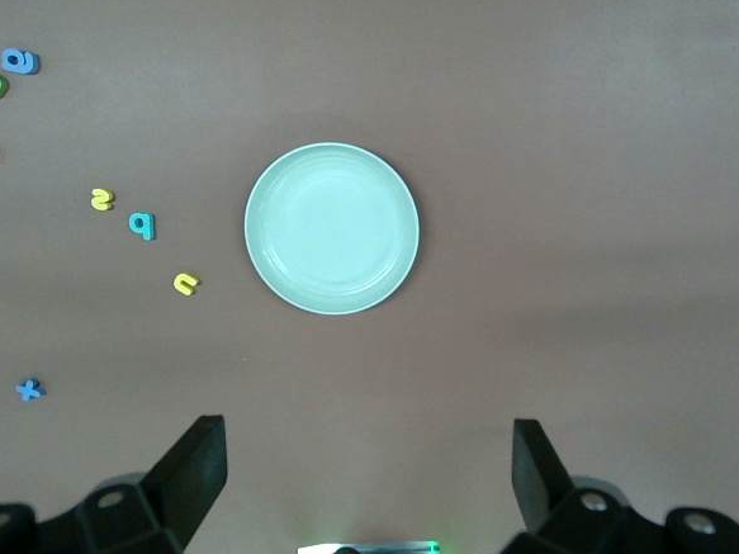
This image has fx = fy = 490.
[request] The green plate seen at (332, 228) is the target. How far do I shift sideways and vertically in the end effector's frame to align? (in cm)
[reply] left 7.2 centimetres, up 3.8 centimetres
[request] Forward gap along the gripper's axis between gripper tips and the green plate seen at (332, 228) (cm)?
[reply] 42.1 centimetres
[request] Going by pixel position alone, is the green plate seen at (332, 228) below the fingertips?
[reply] no
